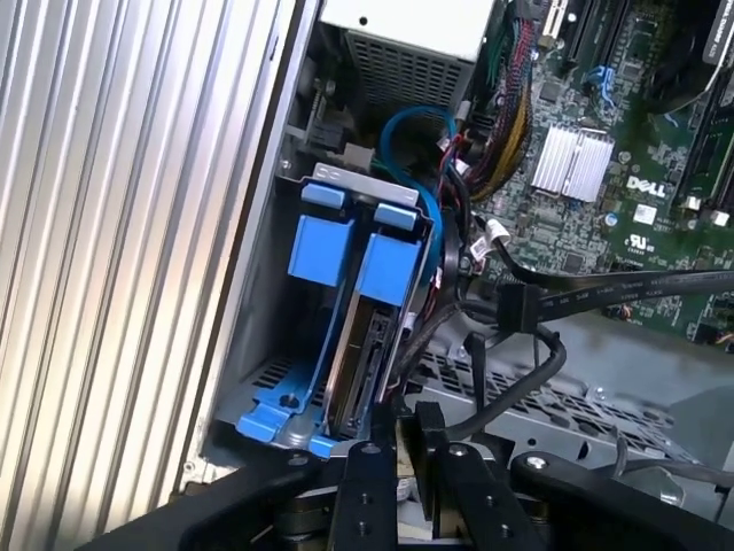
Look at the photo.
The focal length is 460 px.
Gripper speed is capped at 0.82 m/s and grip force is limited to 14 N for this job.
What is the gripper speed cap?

0.82 m/s

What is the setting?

It is the inside of an opened desktop computer case.

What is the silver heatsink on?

The silver heatsink is on the green motherboard.

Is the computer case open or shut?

Open

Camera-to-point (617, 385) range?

About 331 mm

